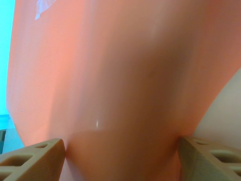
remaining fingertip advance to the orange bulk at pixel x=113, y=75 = 0.7 centimeters
